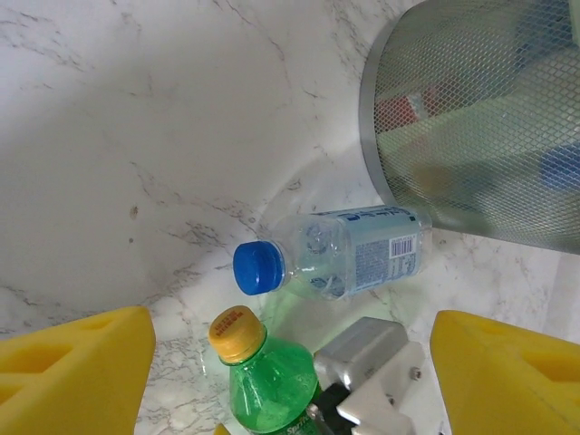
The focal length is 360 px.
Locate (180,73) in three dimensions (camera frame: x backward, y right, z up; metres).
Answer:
(-0.210, -0.064, 0.084)

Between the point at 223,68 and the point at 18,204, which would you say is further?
the point at 223,68

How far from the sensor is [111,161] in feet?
0.625

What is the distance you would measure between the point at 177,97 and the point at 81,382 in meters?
0.178

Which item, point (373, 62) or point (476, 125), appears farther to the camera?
point (373, 62)

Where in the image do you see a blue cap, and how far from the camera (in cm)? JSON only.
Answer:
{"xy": [257, 267], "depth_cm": 20.6}

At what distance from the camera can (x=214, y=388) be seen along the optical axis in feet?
0.789

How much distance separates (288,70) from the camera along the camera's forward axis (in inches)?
10.09

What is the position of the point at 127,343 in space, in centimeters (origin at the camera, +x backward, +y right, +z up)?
(-8.2, -3.8, -3.0)

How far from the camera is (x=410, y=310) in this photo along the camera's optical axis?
1.237 ft

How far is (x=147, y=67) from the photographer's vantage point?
198 mm

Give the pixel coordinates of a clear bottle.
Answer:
[349,254]

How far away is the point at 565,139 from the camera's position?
7.49 inches

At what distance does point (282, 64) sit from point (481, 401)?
23.7cm

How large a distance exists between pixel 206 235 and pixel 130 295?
0.057 m

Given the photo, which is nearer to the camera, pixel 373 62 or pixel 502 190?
pixel 502 190

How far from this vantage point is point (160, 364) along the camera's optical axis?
217 millimetres

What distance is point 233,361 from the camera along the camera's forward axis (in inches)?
7.86

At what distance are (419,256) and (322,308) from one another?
8.9 centimetres
